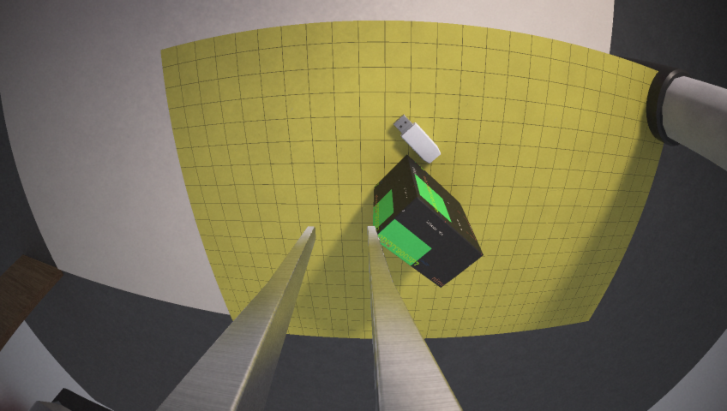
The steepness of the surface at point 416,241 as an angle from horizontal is 0 deg.
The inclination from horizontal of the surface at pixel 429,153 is 2 deg.
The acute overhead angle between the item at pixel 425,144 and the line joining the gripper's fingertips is 46 deg.
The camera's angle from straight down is 29 deg.
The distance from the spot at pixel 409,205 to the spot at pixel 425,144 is 8 cm.
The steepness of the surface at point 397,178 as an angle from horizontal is 90 deg.
